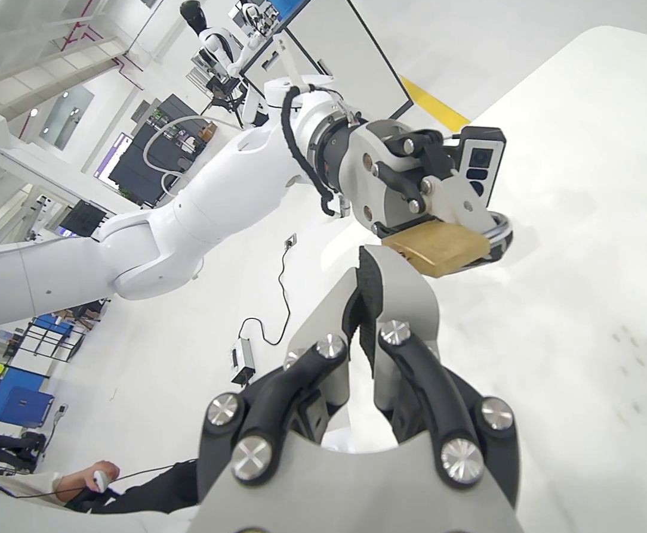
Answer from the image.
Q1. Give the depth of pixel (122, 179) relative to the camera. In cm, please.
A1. 463.6 cm.

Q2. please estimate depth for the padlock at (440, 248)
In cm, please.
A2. 12.8 cm.

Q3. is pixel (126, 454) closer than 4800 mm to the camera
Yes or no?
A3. Yes.

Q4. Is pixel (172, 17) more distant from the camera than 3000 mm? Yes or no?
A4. Yes.

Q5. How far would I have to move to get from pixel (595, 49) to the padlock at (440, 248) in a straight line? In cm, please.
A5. 49.5 cm.

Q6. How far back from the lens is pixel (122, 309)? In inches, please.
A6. 176.6 in.

